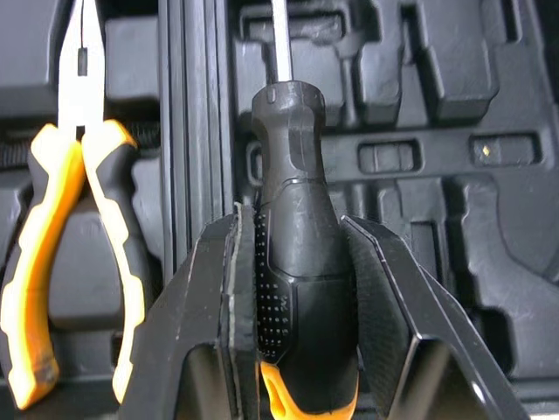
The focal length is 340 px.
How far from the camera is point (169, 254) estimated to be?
112 mm

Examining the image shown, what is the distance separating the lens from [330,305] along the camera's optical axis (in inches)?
2.94

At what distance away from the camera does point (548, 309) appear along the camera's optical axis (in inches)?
4.70

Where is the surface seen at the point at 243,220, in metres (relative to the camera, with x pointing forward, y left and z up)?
(0.081, 0.008, -0.003)

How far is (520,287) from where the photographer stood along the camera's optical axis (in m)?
0.12

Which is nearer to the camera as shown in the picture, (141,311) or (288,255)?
(288,255)

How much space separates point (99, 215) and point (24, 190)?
0.03 meters

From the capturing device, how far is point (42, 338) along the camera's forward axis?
0.12 m

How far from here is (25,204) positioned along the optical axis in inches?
4.75

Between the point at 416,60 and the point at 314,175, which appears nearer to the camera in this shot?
the point at 314,175

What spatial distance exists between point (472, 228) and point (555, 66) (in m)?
0.08

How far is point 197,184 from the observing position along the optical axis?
0.374 ft

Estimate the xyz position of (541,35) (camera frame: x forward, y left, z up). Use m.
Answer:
(0.139, -0.108, 0.070)

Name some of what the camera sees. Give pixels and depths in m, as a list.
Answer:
- black-handled screwdriver (295,262): 0.076 m

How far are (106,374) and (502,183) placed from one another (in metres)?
0.17

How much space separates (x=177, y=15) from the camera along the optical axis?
0.397 ft

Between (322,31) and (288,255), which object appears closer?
(288,255)

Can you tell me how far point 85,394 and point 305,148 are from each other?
0.365ft
